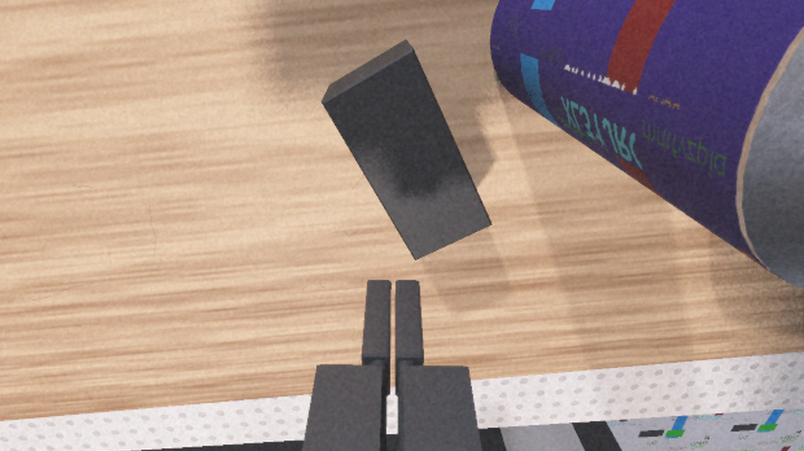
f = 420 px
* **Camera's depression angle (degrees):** 63 degrees
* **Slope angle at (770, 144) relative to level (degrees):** 45 degrees
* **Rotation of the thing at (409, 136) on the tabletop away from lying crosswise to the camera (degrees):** 63 degrees
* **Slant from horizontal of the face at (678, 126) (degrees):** 90 degrees
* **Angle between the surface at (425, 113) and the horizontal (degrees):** 0 degrees
